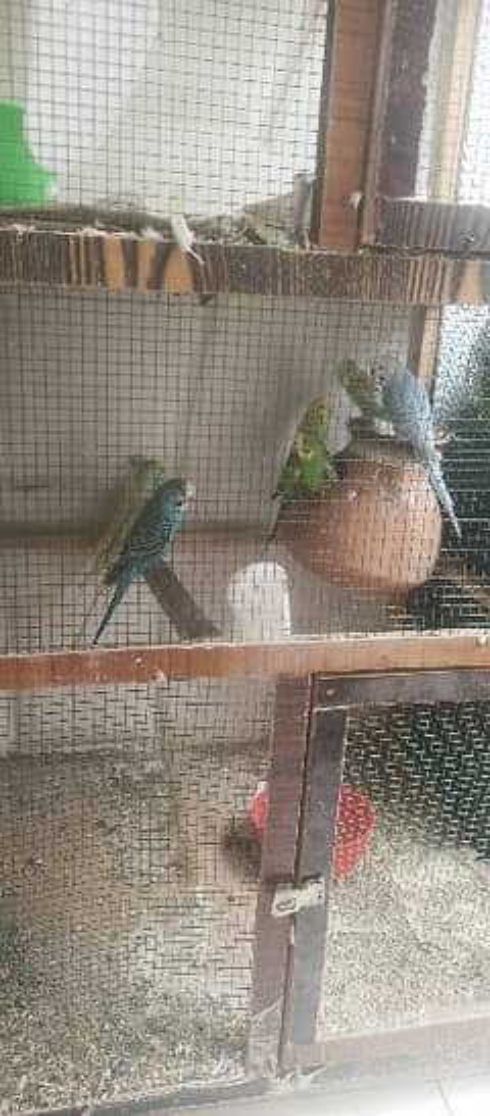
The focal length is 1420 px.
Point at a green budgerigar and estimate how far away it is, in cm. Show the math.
Position in the image: (307, 458)
Endpoints: (297, 498), (321, 400)
Size in the image = sqrt((321 - 297)^2 + (498 - 400)^2) = 101 px
Actual size: about 10.6 cm
Depth = focal length * actual size / size in the image = 1420 * 10.6 / 101 = 149.0 cm
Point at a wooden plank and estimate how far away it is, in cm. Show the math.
Position in the image: (278, 870)
Endpoints: (262, 1074), (295, 678)
Size in the image = sqrt((295 - 262)^2 + (1074 - 678)^2) = 397 px
Actual size: about 36.6 cm
Depth = focal length * actual size / size in the image = 1420 * 36.6 / 397 = 130.9 cm
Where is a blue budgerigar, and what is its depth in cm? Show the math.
Position in the image: (417, 431)
Endpoints: (395, 374), (460, 537)
Size in the image = sqrt((460 - 395)^2 + (537 - 374)^2) = 175 px
Actual size: about 17.6 cm
Depth = focal length * actual size / size in the image = 1420 * 17.6 / 175 = 142.8 cm
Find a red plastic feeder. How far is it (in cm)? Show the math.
Position in the image: (344, 833)
Endpoints: (250, 806), (370, 835)
Size in the image = sqrt((370 - 250)^2 + (835 - 806)^2) = 123 px
Actual size: about 13.4 cm
Depth = focal length * actual size / size in the image = 1420 * 13.4 / 123 = 154.7 cm
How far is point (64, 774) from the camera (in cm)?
172.8
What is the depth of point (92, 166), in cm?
150.6
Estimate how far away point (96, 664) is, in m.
1.213
